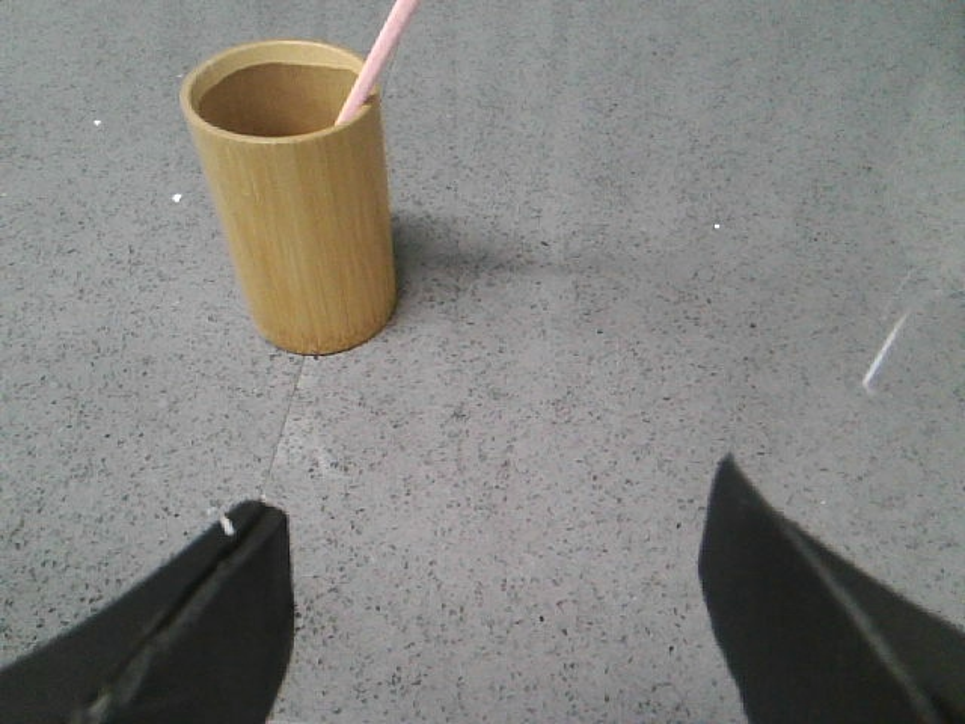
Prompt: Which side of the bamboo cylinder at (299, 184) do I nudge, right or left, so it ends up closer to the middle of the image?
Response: left

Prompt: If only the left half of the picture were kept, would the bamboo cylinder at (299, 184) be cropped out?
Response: no

